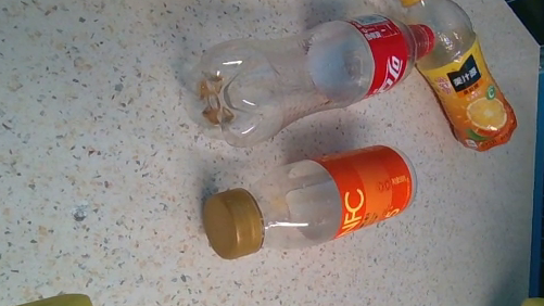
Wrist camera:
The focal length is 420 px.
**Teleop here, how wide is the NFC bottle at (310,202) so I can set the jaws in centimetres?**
5.3

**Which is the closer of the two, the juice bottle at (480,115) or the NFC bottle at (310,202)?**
NFC bottle

